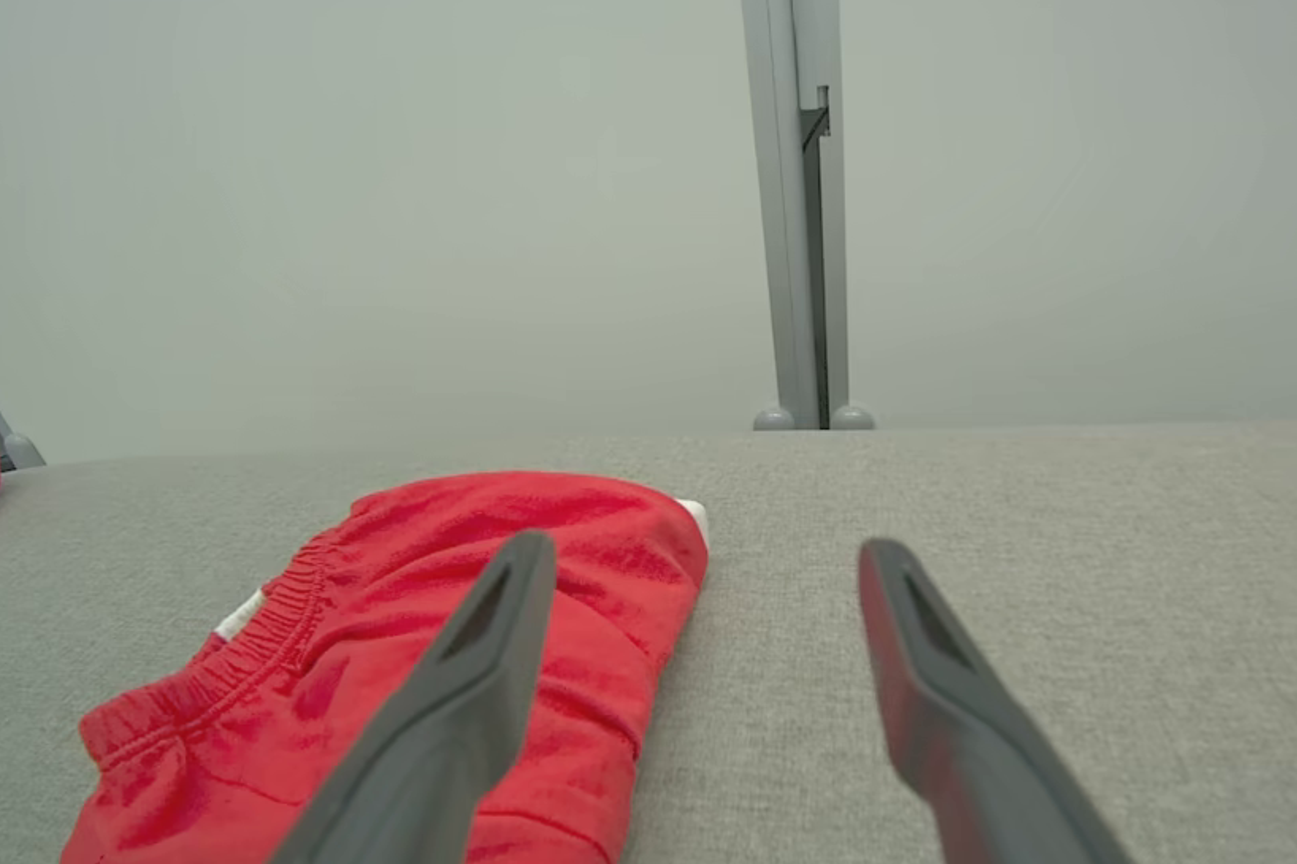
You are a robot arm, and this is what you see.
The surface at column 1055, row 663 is 0.0 centimetres above the work surface.
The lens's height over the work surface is 17.6 centimetres.
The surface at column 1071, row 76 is 12.7 centimetres above the work surface.
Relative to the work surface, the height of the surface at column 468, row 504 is 5.4 centimetres.
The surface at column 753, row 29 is 18.0 centimetres above the work surface.
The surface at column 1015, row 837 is 11.5 centimetres above the work surface.
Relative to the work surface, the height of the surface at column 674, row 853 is 0.0 centimetres.
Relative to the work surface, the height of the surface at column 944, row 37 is 16.0 centimetres.
